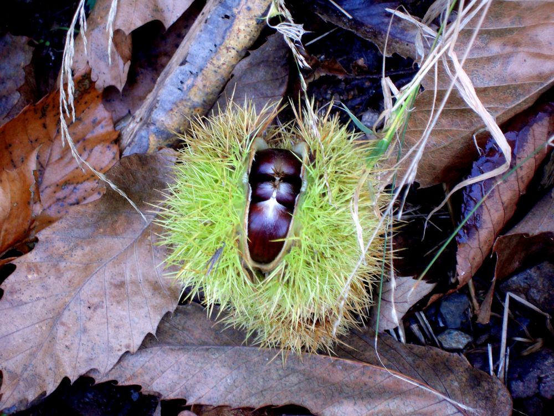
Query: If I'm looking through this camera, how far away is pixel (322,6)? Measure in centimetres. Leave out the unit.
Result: 22.0
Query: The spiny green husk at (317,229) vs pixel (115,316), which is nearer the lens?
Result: spiny green husk at (317,229)
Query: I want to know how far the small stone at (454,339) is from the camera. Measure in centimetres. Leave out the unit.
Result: 22.0
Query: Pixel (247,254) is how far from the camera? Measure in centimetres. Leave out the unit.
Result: 18.7
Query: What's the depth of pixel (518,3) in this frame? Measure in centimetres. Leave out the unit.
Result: 19.2
